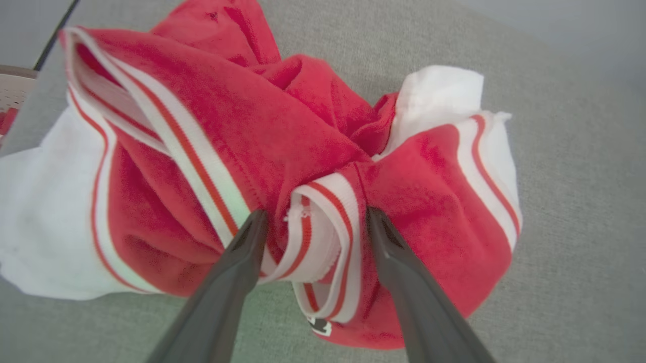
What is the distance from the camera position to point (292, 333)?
157 millimetres

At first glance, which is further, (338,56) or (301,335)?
(338,56)

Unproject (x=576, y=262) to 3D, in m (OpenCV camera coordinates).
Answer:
(0.213, 0.073, 0.196)

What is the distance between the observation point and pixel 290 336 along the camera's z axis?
0.16 metres

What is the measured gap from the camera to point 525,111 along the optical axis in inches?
9.43

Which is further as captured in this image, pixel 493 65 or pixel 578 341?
pixel 493 65

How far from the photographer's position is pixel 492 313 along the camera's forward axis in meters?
0.17

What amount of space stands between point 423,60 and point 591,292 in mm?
247

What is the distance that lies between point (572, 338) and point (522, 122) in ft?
0.61

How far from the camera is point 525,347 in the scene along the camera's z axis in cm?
17.2

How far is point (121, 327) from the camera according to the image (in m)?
0.15

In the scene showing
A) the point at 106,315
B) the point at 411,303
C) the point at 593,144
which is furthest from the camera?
the point at 593,144

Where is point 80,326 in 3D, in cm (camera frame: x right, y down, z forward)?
(-15.2, 9.6, 14.8)

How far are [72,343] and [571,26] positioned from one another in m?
0.56

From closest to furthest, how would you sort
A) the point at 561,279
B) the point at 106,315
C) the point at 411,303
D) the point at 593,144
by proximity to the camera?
the point at 411,303 → the point at 106,315 → the point at 561,279 → the point at 593,144

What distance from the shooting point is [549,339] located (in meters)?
0.17

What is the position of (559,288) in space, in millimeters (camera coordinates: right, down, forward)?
(189, 90, 187)

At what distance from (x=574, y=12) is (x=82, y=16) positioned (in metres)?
0.50

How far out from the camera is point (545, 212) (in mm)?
205

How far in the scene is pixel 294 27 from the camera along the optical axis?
231 mm

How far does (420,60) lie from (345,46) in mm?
74

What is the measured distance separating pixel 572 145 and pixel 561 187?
2.19 inches

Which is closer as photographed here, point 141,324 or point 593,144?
point 141,324
